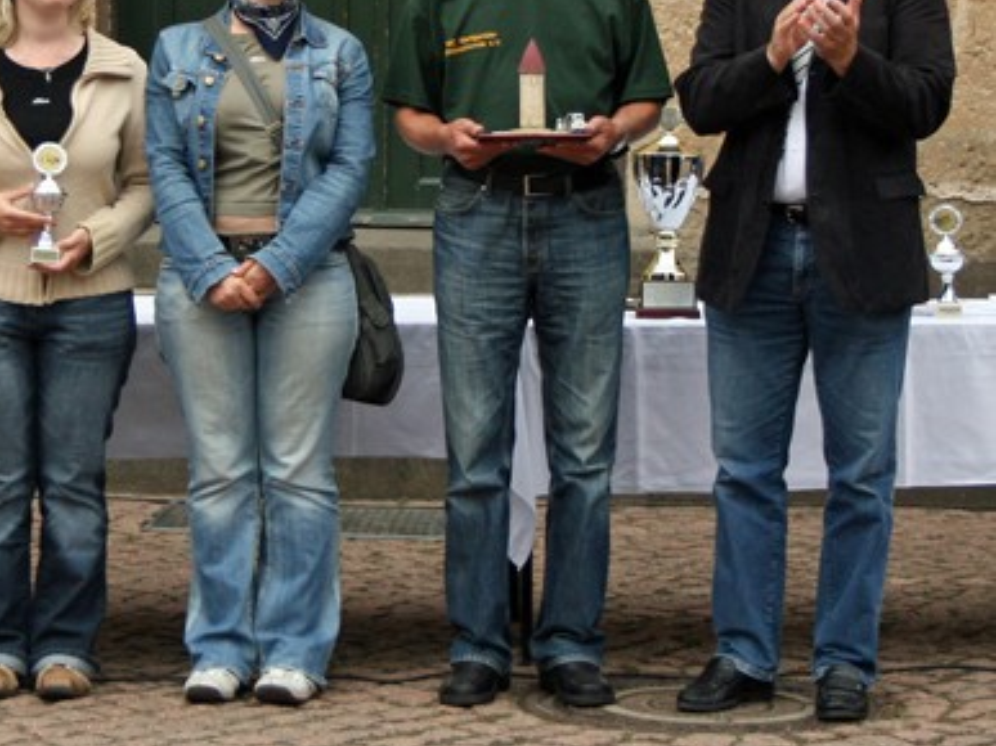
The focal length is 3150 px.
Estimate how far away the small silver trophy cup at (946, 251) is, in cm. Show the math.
Endpoints: (945, 202), (947, 315)
Physical span ~ 27.6 cm
Span in the image = sqrt((947 - 945)**2 + (315 - 202)**2) = 113 px
Depth = focal length * physical span / span in the image = 3150 * 27.6 / 113 = 769.4 cm
